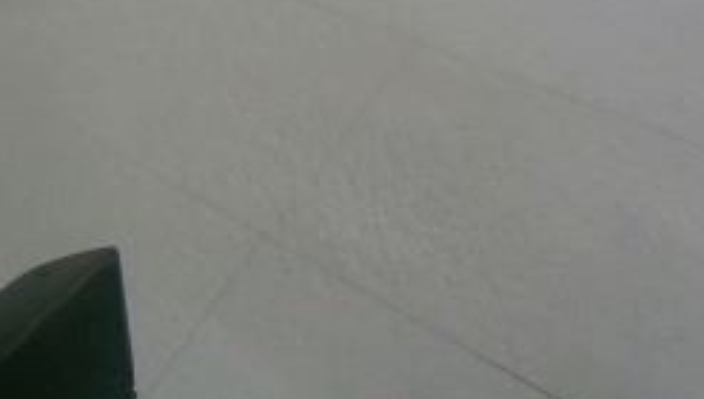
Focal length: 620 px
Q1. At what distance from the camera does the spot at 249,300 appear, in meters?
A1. About 0.190 m.

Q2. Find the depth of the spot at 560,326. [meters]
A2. About 0.170 m.

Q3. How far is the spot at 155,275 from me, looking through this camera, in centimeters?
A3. About 20.0 cm.

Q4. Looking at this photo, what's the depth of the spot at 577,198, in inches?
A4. About 7.4 in.

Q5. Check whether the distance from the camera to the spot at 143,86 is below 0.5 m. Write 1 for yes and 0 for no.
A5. 1

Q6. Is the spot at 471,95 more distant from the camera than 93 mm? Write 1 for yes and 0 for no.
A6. 1

